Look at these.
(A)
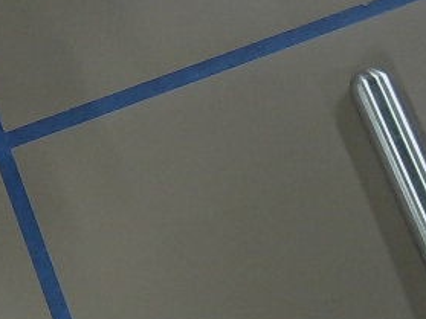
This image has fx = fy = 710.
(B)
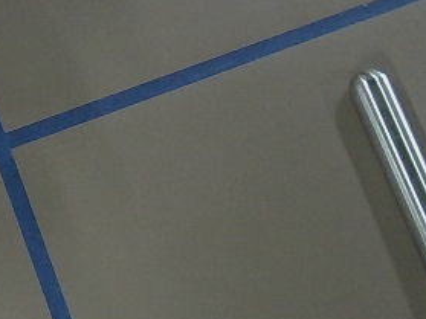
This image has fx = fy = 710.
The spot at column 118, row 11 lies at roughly 42 centimetres from the camera.
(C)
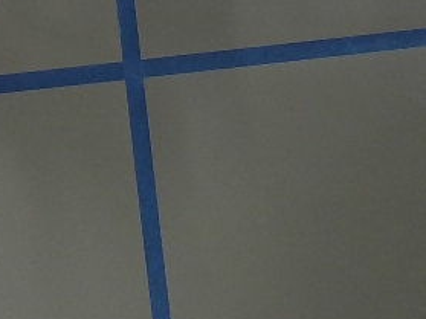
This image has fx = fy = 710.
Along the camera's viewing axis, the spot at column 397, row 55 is 40 centimetres out.
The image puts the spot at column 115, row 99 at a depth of 38 centimetres.
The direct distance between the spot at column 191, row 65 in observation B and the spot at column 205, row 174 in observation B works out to 7 centimetres.
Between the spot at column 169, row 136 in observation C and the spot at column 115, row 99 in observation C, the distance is 4 centimetres.
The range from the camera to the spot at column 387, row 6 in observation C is 40 centimetres.
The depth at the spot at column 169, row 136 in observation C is 39 centimetres.
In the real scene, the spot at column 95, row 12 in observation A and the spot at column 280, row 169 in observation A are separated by 14 centimetres, point to point.
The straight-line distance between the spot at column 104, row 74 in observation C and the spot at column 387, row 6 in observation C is 16 centimetres.
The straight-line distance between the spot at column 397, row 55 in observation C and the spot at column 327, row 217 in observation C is 10 centimetres.
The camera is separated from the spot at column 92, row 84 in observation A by 41 centimetres.
